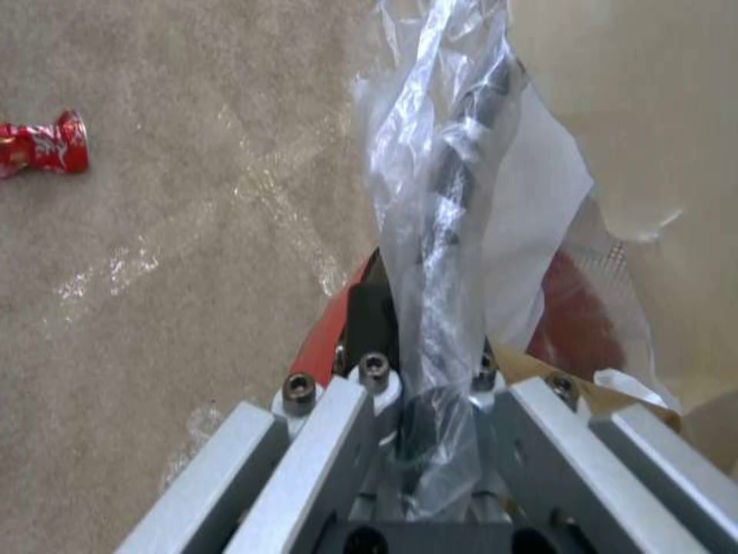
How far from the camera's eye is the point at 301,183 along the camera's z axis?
577 millimetres

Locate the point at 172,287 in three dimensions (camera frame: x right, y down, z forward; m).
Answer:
(-0.243, 0.012, 0.459)

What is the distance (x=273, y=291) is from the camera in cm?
49.8

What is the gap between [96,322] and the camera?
1.382 ft

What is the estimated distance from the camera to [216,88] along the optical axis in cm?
59.3

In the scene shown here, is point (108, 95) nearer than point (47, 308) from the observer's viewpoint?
No

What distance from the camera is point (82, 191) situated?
46.9 cm

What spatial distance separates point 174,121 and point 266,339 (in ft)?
0.94

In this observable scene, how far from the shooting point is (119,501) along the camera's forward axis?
0.37m

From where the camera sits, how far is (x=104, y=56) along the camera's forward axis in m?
0.55

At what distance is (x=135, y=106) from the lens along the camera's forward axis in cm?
53.6

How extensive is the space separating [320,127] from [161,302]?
32.7 cm

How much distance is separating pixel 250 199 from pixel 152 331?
0.607ft

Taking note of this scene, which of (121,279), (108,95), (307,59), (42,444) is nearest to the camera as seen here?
(42,444)

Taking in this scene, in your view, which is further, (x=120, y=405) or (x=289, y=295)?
(x=289, y=295)

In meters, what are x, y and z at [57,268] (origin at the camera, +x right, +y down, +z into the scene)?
(-0.363, -0.005, 0.430)

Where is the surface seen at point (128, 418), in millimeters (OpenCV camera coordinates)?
(-259, 116, 398)

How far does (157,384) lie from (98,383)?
58mm

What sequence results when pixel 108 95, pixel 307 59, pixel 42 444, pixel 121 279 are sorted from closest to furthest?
pixel 42 444 → pixel 121 279 → pixel 108 95 → pixel 307 59

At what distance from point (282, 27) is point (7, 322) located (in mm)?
537

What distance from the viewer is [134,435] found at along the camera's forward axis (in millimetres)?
394

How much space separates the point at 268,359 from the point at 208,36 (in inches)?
17.34

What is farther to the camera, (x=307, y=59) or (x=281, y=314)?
(x=307, y=59)
